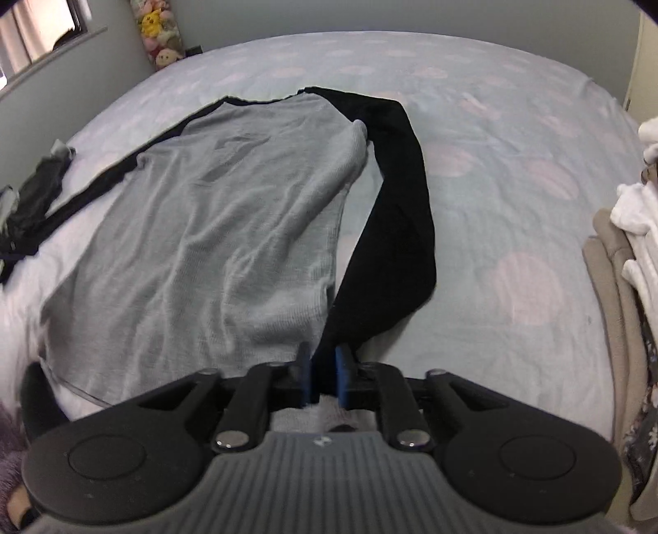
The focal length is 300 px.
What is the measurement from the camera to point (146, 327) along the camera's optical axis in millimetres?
244

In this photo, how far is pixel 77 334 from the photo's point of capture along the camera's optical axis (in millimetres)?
249

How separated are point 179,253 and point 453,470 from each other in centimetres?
28.8

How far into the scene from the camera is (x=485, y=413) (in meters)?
0.060

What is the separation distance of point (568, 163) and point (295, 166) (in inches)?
14.64

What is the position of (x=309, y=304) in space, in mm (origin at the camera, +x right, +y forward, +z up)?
(-10, 236, -19)

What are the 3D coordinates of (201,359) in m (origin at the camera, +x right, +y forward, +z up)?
(-0.094, 0.222, -0.063)

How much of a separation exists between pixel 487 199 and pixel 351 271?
0.186 meters

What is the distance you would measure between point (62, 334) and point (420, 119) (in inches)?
20.83

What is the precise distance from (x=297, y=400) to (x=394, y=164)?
0.921 ft

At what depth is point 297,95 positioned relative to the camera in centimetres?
43.6

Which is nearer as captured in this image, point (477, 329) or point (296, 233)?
point (477, 329)

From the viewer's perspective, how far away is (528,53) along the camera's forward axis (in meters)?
0.651

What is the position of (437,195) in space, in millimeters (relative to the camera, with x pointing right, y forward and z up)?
(116, 289, 84)

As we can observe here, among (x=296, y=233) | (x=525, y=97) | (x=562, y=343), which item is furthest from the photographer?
(x=525, y=97)

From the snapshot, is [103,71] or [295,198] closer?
[295,198]

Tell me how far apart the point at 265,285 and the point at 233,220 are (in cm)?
9.3

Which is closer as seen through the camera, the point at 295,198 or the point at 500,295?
the point at 500,295

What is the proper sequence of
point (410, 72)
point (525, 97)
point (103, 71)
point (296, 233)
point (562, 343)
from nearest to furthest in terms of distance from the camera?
point (562, 343) → point (296, 233) → point (525, 97) → point (410, 72) → point (103, 71)

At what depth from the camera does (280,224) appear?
276 mm

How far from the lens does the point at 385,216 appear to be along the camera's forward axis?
0.236 m

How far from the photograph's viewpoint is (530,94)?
0.423 metres

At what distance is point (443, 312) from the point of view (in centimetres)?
22.0
